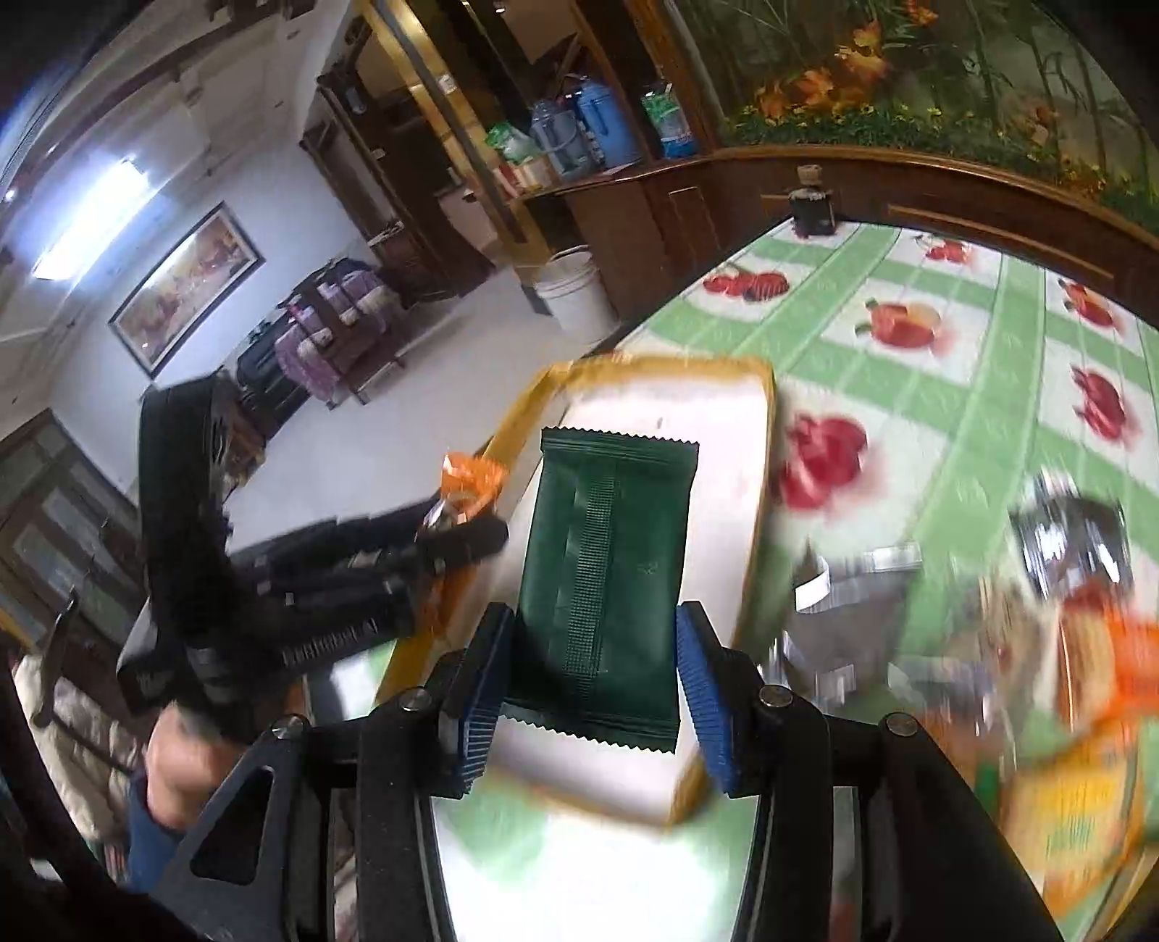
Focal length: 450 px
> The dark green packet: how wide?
1.7 inches
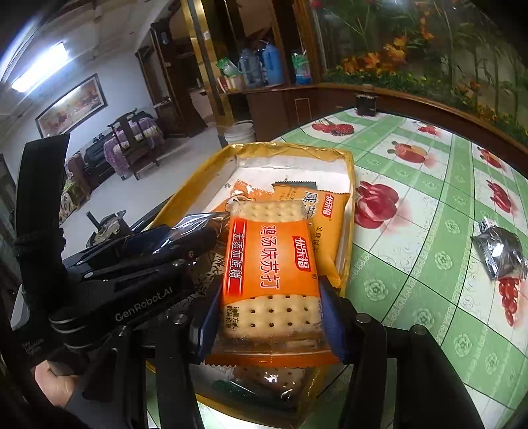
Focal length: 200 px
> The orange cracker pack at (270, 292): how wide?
2.1 inches
